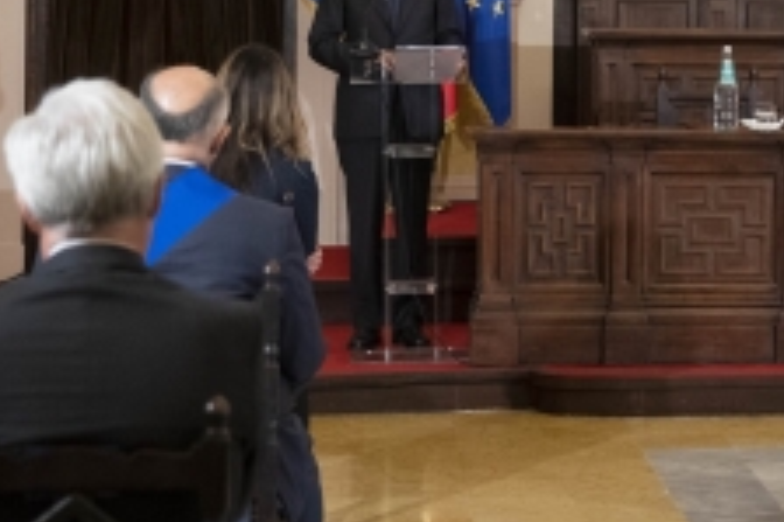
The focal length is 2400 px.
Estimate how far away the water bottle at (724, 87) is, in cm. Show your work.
Endpoints: (725, 44), (725, 129)
True size ≈ 35.8 cm
Size in the image = 129 - 44 = 85 px
Depth = focal length * true size / size in the image = 2400 * 35.8 / 85 = 1010.8 cm
